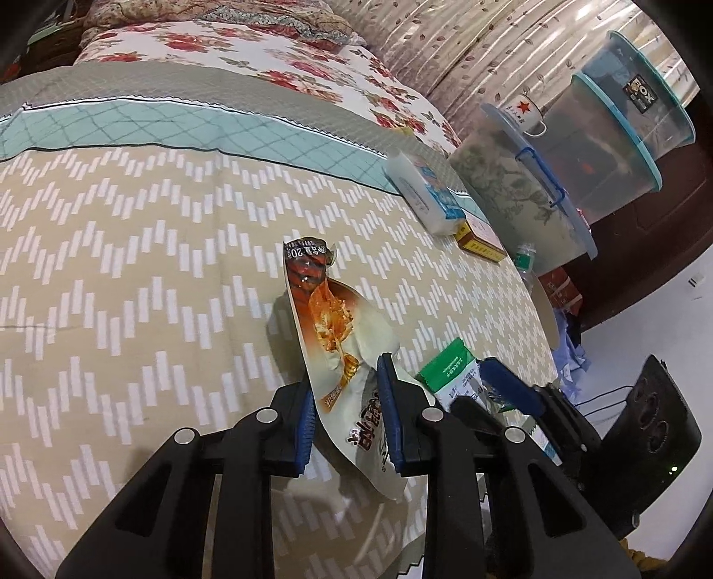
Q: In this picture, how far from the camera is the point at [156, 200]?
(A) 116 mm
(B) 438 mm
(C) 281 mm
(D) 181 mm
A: A
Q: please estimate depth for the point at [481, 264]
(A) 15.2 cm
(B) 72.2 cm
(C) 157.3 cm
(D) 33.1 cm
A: D
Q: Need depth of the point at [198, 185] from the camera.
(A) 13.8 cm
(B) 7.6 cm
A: A
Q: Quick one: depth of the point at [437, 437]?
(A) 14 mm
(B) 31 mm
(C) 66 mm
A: C
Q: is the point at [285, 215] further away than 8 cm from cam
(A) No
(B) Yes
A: B
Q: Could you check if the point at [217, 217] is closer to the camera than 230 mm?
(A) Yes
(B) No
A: A
